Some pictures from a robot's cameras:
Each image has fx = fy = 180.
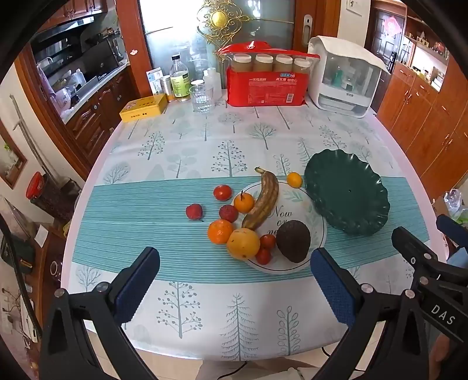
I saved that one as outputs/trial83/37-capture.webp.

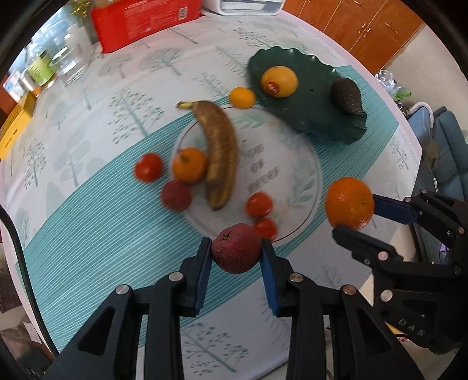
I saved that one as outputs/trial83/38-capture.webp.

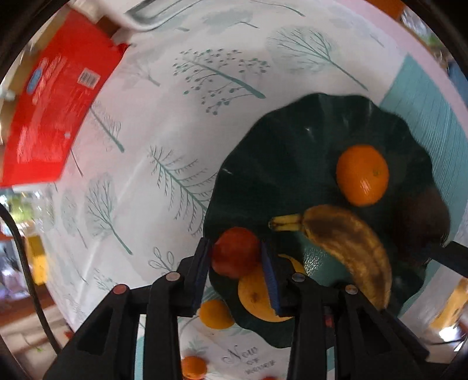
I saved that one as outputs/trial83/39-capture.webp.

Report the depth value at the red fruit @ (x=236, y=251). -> 11.1 cm
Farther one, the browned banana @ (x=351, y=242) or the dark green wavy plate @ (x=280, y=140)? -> the dark green wavy plate
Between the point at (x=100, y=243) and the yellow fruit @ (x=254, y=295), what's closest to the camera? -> the yellow fruit @ (x=254, y=295)
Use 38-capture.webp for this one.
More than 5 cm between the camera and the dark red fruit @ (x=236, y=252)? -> yes
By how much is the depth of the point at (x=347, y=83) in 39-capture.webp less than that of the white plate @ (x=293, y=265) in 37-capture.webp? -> 16.8 cm
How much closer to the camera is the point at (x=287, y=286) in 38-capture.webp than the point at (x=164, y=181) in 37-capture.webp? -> 33.6 cm
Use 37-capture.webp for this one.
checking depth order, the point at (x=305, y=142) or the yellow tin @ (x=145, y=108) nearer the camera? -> the point at (x=305, y=142)
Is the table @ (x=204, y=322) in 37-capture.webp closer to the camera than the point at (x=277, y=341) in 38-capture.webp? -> no
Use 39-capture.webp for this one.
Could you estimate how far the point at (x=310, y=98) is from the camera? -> 11.6 cm
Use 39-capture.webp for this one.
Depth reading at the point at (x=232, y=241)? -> 11.3 cm
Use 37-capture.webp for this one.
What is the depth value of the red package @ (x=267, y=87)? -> 50.8 cm
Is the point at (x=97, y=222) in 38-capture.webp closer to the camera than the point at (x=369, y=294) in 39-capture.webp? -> no
